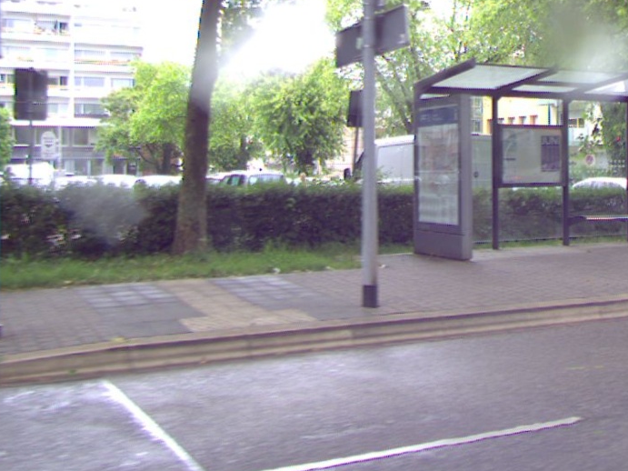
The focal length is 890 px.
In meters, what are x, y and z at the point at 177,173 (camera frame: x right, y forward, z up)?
(-1.93, 13.24, 0.89)

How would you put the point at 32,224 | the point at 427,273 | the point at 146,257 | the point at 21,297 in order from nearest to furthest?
the point at 21,297 < the point at 427,273 < the point at 146,257 < the point at 32,224

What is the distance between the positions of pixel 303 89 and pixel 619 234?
1835 inches

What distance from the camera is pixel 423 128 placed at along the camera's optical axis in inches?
536

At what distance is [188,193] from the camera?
1328 cm

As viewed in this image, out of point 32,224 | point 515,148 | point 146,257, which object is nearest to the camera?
point 146,257

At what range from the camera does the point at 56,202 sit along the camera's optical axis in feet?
45.5

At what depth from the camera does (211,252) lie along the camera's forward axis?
1267cm

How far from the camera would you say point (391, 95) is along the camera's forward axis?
4875 centimetres

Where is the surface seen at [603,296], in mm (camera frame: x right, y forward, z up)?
(3199, 9674, -662)

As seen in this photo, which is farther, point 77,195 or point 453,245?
point 77,195

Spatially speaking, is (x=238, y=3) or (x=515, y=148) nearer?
(x=515, y=148)

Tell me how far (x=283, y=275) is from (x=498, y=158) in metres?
5.46

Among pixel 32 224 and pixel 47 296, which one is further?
pixel 32 224

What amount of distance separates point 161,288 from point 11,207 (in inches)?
174

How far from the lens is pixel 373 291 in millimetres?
9738

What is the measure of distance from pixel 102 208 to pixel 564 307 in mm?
7420

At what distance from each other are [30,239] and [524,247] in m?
7.34

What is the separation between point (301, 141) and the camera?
206ft

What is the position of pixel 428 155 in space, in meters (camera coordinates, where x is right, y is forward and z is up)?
(1.75, 13.50, 1.18)

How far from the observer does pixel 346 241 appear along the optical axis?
14606 mm

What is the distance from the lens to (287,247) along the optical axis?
1305 cm

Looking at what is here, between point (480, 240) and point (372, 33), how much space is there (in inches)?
243
